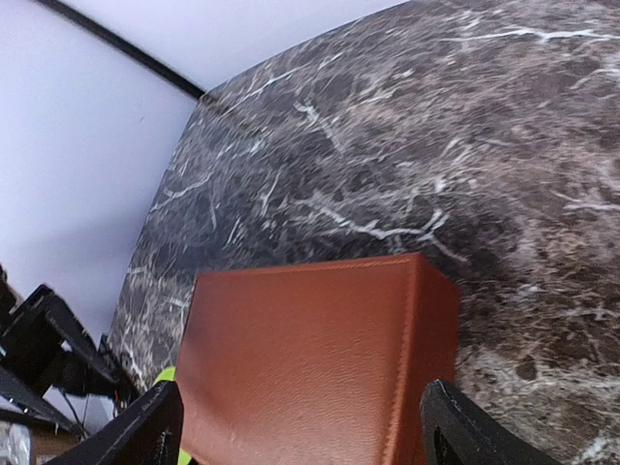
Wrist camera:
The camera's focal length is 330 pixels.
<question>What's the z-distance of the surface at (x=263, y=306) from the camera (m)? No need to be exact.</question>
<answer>0.24</answer>
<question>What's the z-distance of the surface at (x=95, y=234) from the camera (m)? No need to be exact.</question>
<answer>0.72</answer>
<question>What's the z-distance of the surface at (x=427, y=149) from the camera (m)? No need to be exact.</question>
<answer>0.30</answer>
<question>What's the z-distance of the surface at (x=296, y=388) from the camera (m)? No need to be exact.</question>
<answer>0.19</answer>
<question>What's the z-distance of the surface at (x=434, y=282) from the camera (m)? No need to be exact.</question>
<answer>0.18</answer>
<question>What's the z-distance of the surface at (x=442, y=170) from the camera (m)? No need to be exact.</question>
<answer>0.28</answer>
